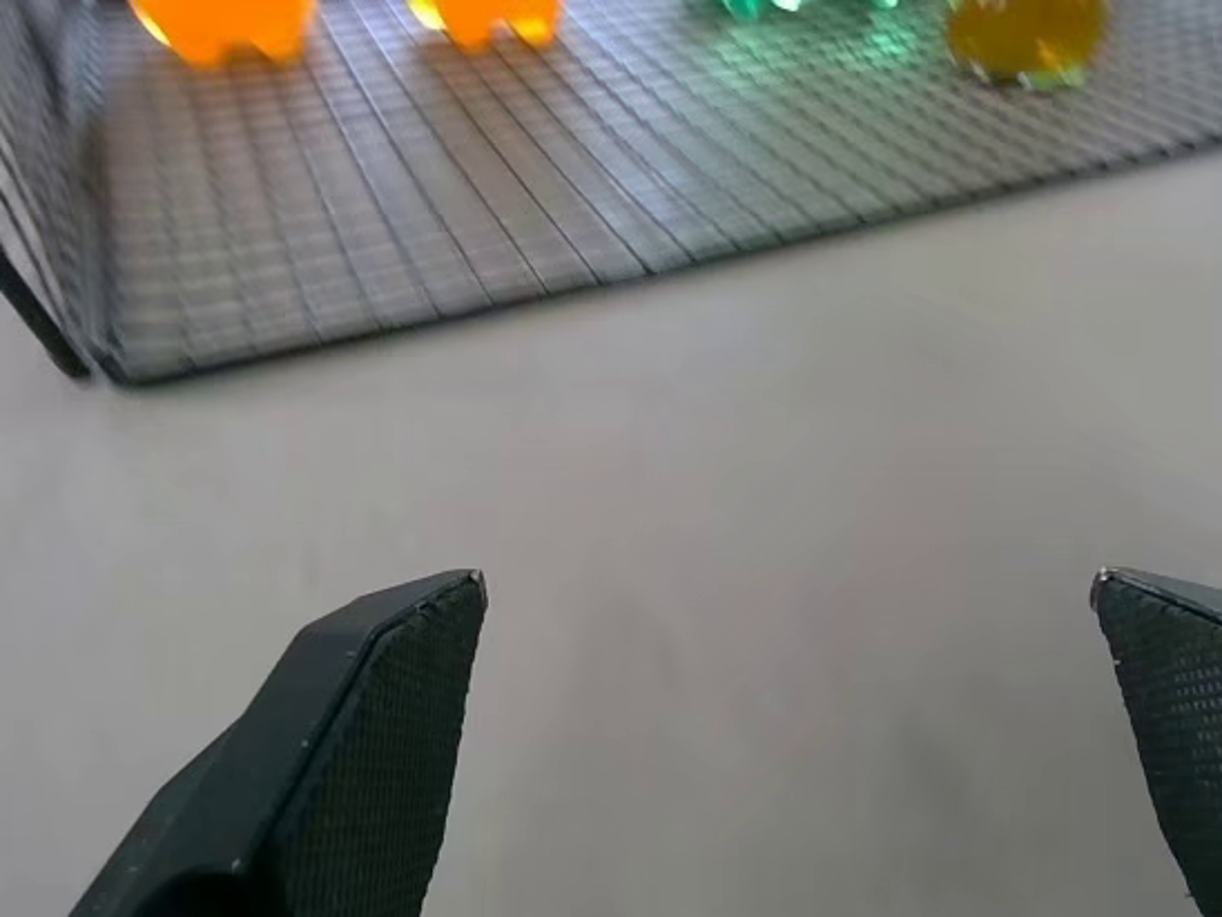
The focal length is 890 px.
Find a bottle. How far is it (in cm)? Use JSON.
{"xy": [1033, 43], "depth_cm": 31.1}
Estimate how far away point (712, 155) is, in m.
0.263
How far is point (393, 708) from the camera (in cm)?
7.4
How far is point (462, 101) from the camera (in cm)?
28.7
